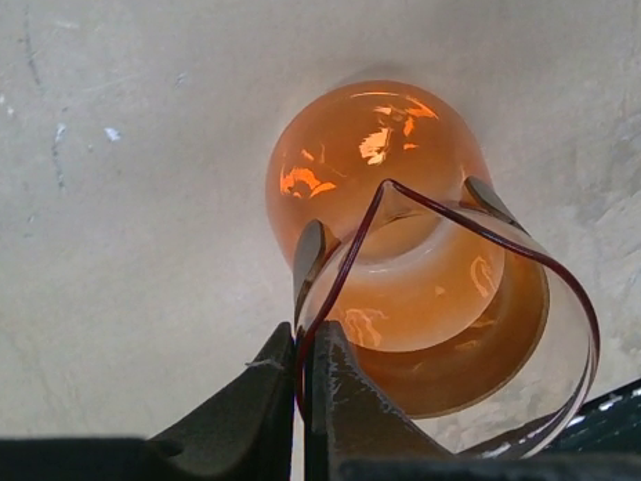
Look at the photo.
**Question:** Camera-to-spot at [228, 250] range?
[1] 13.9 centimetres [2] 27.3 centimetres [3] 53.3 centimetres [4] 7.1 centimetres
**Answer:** 2

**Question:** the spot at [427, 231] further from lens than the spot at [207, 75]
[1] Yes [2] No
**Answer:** 2

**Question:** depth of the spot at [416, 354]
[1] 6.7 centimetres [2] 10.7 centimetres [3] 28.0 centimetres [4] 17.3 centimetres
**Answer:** 4

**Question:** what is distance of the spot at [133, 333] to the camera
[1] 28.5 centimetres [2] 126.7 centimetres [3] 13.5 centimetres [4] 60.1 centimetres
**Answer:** 1

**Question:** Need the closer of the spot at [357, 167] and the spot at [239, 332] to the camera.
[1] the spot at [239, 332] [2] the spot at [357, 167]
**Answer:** 2

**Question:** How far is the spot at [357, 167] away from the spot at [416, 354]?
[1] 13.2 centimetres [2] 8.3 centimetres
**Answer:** 2

